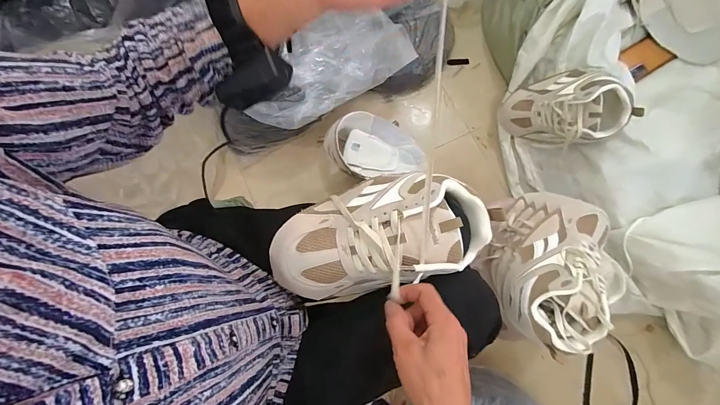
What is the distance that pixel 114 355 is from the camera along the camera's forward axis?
0.179m

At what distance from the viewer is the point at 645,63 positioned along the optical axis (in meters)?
0.778

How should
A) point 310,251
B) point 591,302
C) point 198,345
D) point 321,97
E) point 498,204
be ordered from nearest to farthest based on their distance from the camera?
point 198,345
point 310,251
point 591,302
point 498,204
point 321,97

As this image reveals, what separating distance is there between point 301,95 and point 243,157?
0.259 meters

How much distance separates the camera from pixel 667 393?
2.580ft

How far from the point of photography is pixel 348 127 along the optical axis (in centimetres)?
83.2

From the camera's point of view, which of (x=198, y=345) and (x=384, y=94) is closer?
(x=198, y=345)

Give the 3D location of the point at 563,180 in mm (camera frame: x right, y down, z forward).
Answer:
(483, -51, 779)

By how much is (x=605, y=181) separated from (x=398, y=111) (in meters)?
0.526

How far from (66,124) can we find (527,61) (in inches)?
34.14

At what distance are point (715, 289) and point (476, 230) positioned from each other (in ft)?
2.030

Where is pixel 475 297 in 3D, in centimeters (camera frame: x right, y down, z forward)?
(13.9, 11.4, 39.4)

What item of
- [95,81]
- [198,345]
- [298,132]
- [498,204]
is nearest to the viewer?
[198,345]

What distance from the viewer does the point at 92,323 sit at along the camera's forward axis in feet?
0.557

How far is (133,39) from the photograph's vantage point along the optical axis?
28.4 centimetres

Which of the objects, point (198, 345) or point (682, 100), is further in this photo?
point (682, 100)

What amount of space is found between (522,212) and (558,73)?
0.371 metres

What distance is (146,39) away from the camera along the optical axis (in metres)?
0.283

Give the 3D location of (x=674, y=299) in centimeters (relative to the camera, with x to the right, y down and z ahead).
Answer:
(68.2, 21.0, 71.1)

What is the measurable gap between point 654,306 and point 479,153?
1.730 ft

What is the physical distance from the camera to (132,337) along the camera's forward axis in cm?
18.9

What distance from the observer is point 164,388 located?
19.6 cm

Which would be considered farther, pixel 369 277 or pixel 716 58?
pixel 716 58
